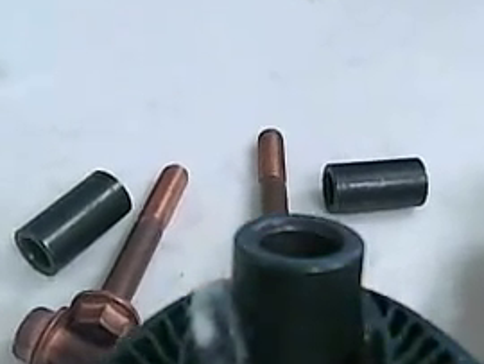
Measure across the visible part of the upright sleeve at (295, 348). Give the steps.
Real size ≈ 1.9 cm
Opposite edges: (235, 348), (362, 348)
Apparent size = 362 - 235 = 127 px
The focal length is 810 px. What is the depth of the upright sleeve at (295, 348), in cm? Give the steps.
Depth = focal length * real size / apparent size = 810 * 1.9 / 127 = 12.1 cm
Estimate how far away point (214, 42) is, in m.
0.376
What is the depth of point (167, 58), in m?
0.361
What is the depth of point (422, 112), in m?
0.359
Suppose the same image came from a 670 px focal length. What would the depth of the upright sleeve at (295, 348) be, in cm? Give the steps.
Depth = focal length * real size / apparent size = 670 * 1.9 / 127 = 10.0 cm
